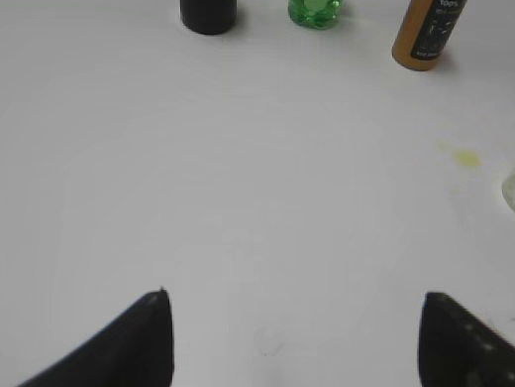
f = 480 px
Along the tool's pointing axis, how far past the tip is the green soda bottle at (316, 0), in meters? Approximately 0.438 meters.
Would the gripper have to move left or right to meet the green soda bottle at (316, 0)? Right.
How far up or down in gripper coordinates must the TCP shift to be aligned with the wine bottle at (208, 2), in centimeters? 8.5 centimeters up.
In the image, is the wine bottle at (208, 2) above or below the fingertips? Above.
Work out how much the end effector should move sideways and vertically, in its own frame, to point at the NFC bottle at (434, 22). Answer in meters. 0.131 meters right; 0.067 meters up.
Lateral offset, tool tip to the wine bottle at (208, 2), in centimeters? 8.1 centimeters left.
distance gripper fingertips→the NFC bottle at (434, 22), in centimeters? Approximately 40.7 centimeters.
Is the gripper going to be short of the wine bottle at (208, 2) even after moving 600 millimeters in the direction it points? No.
